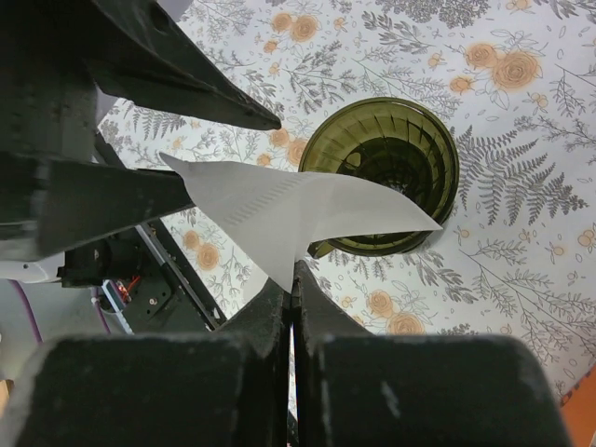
1. Find the difference in distance from the camera, the dark green dripper at column 391, row 158 versus the white paper filter at column 279, row 209. Measure in mm.
164 mm
2. I'd like the distance from the camera to the surface at column 278, row 60. Measure in mm.
526 mm
3. How long would a straight line from the surface at column 20, row 99 to the dark green dripper at column 391, row 158 be in mm?
246 mm
4. depth check: the surface at column 224, row 205 beyond the surface at column 484, row 114? Reply YES or NO.
NO
5. Is the surface at column 84, row 341 at a shallower depth than the surface at column 50, row 136? Reply YES or NO.
YES
6. Looking at this photo, would you say the surface at column 20, row 99 is nearer to the camera than the surface at column 343, row 159? Reply YES or NO.
YES
7. Please compute the straight-line distance between the surface at column 484, row 114 and the white paper filter at column 279, row 209. Measure in mm.
378 mm
